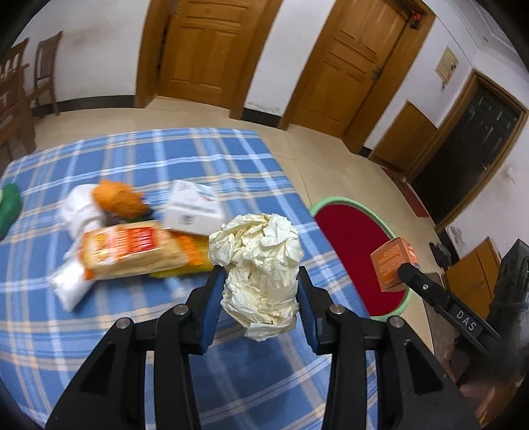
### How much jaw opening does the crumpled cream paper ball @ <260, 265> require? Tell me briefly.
4.1 cm

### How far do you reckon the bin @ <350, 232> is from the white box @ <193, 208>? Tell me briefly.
It comes to 31.3 cm.

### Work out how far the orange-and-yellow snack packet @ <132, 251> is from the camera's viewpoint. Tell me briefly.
Depth: 12.4 cm.

